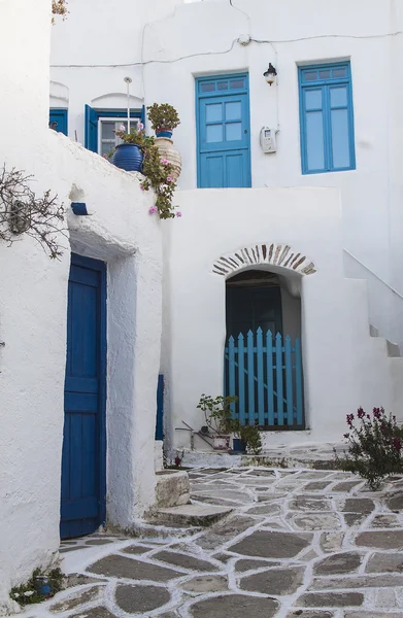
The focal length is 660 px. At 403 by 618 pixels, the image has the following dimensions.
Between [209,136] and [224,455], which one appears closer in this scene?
[224,455]

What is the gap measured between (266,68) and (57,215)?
25.5 ft

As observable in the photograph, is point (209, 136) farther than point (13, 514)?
Yes

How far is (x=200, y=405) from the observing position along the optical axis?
849 centimetres

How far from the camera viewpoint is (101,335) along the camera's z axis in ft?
17.0

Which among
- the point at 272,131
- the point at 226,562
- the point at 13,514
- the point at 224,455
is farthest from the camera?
the point at 272,131

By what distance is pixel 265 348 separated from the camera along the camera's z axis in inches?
350

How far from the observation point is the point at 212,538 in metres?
4.79

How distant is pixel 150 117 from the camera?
30.0 feet

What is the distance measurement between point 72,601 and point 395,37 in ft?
31.8

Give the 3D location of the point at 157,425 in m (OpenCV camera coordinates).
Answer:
(-0.54, 1.43, 8.12)

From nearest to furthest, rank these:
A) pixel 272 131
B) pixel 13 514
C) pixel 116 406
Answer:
pixel 13 514
pixel 116 406
pixel 272 131

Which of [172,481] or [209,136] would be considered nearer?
[172,481]

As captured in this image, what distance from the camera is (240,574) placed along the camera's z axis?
13.5 ft

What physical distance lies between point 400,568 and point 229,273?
18.0 ft

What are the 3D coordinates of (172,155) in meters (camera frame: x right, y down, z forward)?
(-0.40, -2.11, 9.08)

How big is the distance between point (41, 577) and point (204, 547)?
126 centimetres

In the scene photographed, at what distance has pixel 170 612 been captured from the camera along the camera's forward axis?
351 cm

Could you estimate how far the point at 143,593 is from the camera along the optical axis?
3.77m

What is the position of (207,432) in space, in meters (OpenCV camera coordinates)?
(0.08, 1.56, 8.41)

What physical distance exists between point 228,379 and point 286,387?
78cm

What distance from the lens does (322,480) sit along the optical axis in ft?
21.8

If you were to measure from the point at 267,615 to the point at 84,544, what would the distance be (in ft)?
5.52
